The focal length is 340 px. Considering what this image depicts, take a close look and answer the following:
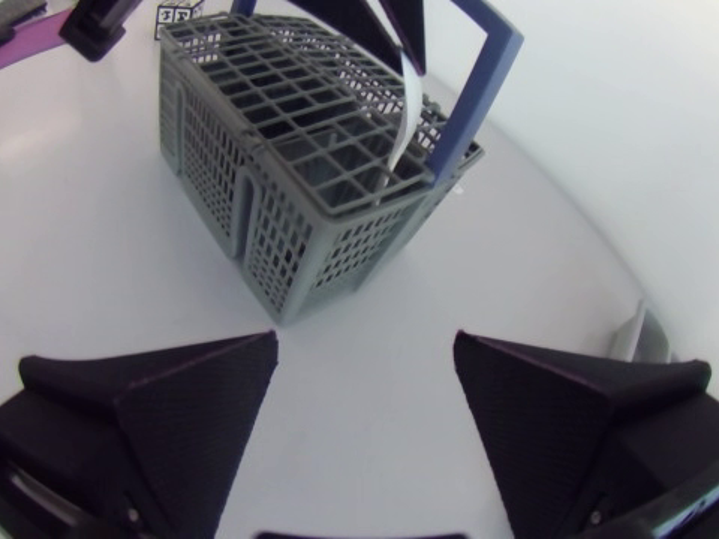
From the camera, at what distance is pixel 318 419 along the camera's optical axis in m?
0.201

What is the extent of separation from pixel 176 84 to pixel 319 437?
9.96 inches

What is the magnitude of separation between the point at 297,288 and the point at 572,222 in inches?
19.53

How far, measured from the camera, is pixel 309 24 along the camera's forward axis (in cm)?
25.2

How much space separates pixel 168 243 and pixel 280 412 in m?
0.146

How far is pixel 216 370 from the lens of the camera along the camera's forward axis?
0.234 feet

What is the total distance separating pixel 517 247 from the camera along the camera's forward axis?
37.6 centimetres

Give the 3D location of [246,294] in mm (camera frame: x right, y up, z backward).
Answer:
(-79, -18, -230)

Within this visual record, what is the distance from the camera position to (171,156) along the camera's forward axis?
0.813ft

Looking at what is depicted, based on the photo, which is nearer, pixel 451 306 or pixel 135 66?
pixel 451 306

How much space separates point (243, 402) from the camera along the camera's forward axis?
0.282ft

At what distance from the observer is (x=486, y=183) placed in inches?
16.90

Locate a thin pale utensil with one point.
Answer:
[408,134]

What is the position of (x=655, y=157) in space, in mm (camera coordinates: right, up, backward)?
(498, 181, -388)

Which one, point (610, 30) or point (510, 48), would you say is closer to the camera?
point (510, 48)

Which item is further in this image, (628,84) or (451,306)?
(628,84)

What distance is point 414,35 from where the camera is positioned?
0.089m

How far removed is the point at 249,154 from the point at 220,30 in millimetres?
141

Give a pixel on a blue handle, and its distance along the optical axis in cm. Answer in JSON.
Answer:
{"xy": [481, 75], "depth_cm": 12.2}
